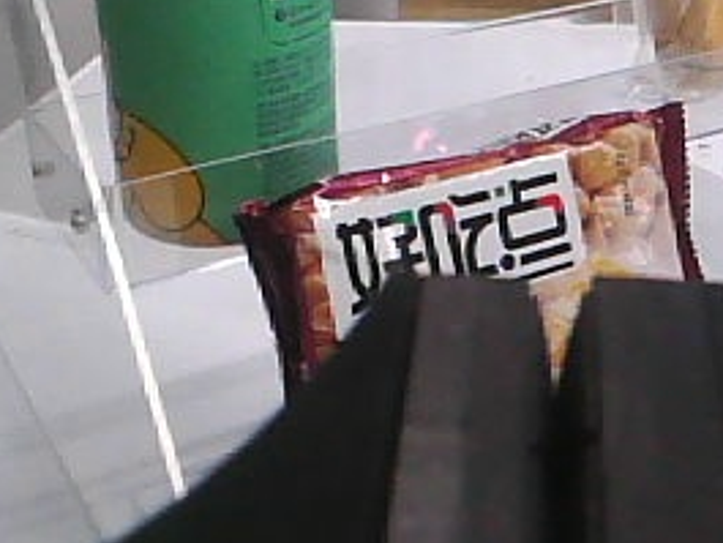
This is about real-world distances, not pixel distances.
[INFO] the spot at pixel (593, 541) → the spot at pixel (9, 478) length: 17 inches
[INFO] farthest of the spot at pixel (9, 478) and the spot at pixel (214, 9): the spot at pixel (9, 478)
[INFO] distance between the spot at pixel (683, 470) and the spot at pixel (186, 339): 19 inches
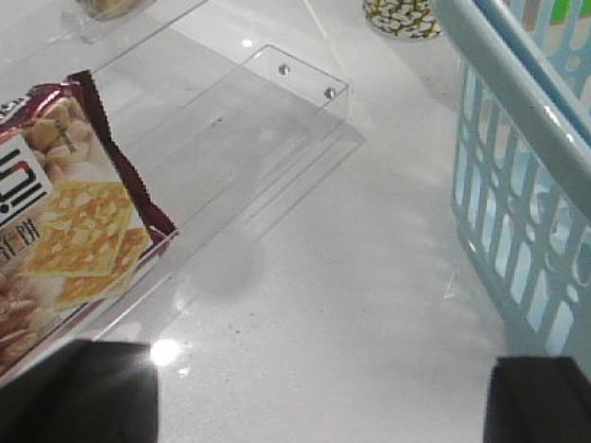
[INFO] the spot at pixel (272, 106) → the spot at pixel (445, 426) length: 11 inches
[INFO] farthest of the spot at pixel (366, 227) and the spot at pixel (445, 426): the spot at pixel (366, 227)
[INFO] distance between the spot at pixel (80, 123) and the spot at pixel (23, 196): 2 inches
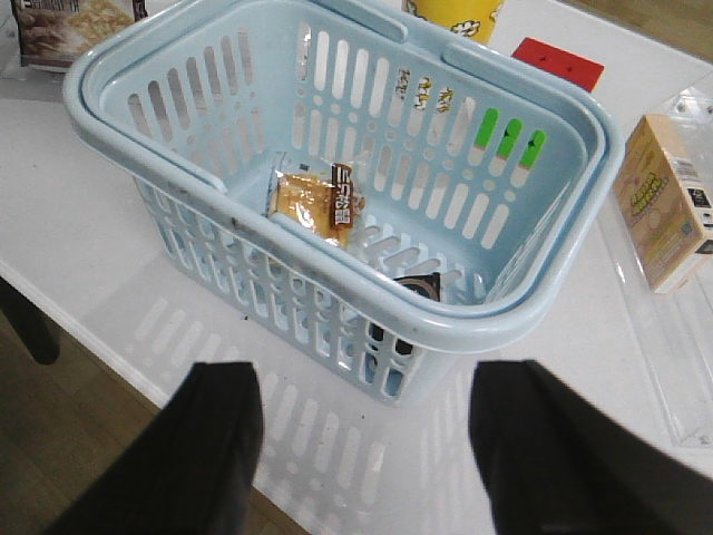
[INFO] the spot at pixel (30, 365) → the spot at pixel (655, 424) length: 48 inches
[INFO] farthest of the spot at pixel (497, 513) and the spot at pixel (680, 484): the spot at pixel (497, 513)
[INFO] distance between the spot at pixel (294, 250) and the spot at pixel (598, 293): 14 inches
